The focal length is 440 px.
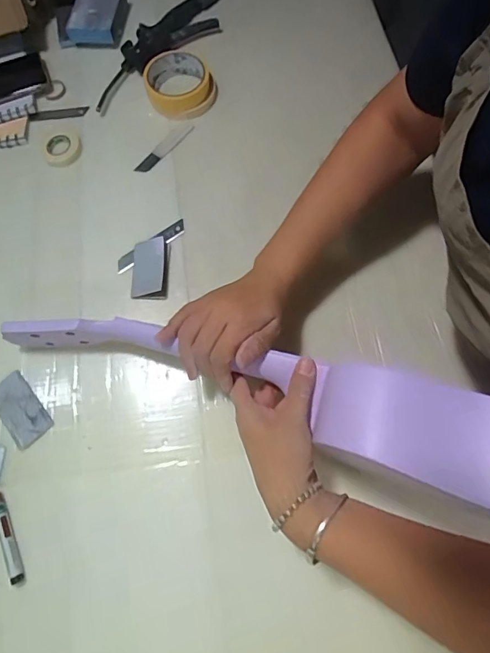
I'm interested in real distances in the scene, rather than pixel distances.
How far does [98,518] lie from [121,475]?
0.142ft

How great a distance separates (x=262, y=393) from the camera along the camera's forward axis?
16.87 inches

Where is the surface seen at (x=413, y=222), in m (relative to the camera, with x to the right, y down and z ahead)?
(0.190, -0.121, 0.514)

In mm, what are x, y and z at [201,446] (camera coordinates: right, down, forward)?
(-47, 118, 470)

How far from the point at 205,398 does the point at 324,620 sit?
219 millimetres

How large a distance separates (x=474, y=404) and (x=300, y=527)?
0.15m

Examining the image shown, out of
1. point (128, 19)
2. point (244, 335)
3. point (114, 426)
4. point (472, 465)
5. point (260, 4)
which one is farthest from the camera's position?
point (260, 4)

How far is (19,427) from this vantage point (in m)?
0.47

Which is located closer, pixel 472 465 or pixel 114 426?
pixel 472 465

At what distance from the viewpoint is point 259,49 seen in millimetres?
716

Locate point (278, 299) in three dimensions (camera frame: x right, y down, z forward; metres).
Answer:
(0.029, -0.028, 0.420)

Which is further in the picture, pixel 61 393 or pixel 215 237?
pixel 215 237

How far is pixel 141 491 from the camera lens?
18.07 inches

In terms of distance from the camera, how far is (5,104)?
56.1 centimetres

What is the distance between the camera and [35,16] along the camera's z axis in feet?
1.93

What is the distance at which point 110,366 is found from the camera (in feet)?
1.60

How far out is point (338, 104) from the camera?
0.86 metres

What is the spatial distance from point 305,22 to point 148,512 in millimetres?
787

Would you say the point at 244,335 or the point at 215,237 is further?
the point at 215,237

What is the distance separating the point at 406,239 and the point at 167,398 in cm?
32.2

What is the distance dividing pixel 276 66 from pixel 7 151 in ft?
1.61

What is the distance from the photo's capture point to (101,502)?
45.3cm

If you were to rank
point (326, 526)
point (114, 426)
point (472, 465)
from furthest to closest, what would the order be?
1. point (114, 426)
2. point (326, 526)
3. point (472, 465)
